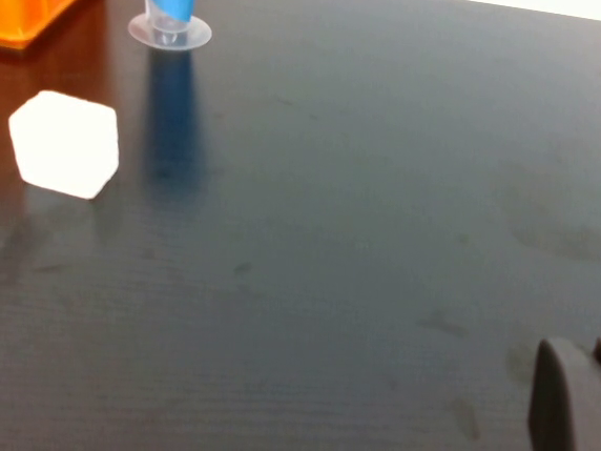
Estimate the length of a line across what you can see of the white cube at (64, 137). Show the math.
True size ≈ 4.3 cm
Endpoints: (50, 190), (76, 98)
Apparent size = √((76 - 50)² + (190 - 98)²) = 96 px
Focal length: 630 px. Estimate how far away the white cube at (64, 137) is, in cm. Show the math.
Distance = focal length × true size / apparent size = 630 × 4.3 / 96 = 28.2 cm
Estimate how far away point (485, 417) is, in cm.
22.8
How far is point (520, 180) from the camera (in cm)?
35.4
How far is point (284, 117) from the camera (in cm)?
36.7
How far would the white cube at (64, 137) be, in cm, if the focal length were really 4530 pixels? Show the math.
Distance = focal length × true size / apparent size = 4530 × 4.3 / 96 = 202.9 cm
